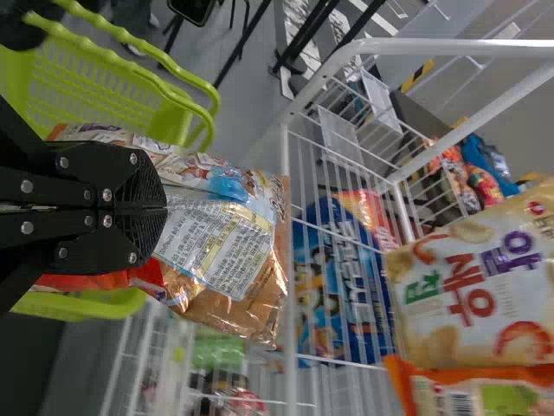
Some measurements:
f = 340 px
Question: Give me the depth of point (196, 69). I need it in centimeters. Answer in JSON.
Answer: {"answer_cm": 204.1}

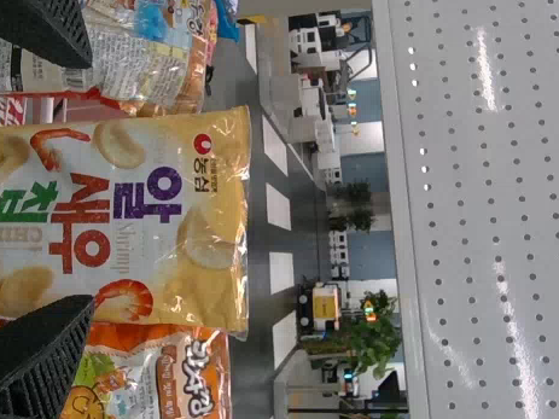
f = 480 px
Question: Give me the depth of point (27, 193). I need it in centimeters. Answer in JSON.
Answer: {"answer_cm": 38.6}

